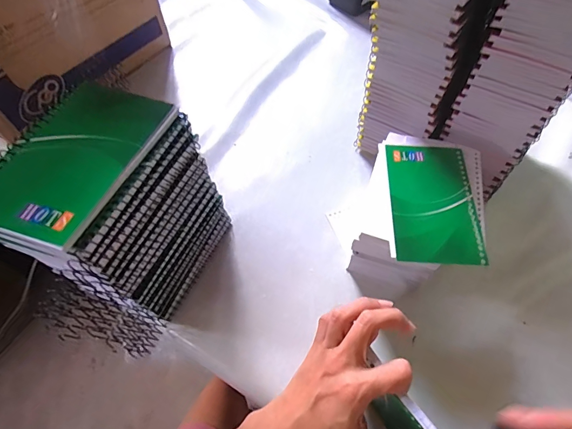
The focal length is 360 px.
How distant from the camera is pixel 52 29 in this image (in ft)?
1.52

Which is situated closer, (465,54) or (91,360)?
(465,54)

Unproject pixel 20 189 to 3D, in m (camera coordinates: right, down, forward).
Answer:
(-0.169, -0.016, 0.253)

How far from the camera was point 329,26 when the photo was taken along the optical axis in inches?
24.84

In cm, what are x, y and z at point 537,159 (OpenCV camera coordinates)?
(34.8, -7.6, 47.0)

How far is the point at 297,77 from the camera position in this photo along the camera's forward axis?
55.3 centimetres

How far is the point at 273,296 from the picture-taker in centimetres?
39.3

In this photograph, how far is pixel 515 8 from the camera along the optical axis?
0.29 metres

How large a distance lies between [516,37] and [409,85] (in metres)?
0.11

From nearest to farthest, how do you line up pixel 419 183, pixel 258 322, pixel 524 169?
pixel 419 183 < pixel 258 322 < pixel 524 169

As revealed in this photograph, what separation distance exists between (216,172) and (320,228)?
14.8 cm

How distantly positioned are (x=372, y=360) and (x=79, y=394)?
112.5cm

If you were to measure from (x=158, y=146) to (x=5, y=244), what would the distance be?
13.0 cm

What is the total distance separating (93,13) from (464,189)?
1.654 ft

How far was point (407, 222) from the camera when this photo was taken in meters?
0.31

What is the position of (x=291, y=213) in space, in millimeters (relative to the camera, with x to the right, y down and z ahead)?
(8, -1, 449)

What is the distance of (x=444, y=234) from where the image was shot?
30.8 centimetres

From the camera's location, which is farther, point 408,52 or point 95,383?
point 95,383

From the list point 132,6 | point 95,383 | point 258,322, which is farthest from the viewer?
point 95,383

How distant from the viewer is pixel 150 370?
1.11m

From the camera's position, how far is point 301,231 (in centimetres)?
43.4

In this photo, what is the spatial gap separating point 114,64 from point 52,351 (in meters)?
0.96
